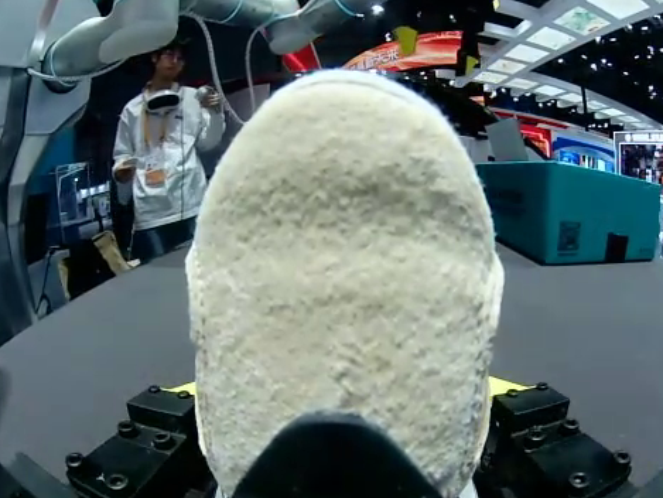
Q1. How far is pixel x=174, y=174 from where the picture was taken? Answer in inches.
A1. 48.0 inches.

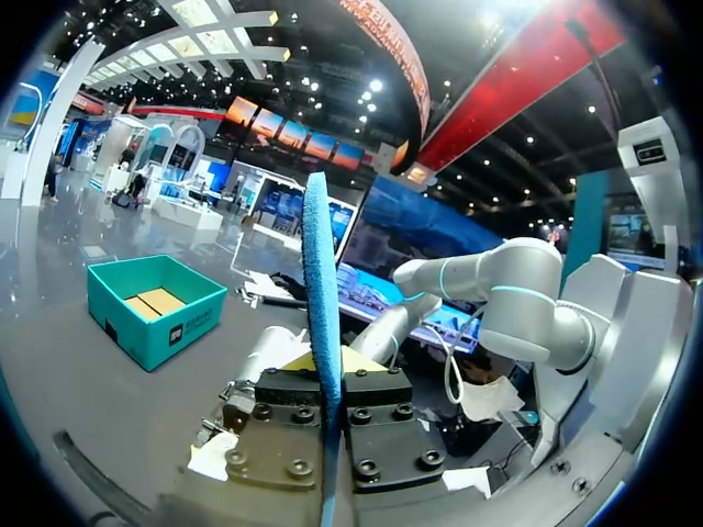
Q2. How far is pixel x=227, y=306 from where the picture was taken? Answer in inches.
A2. 33.9 inches.

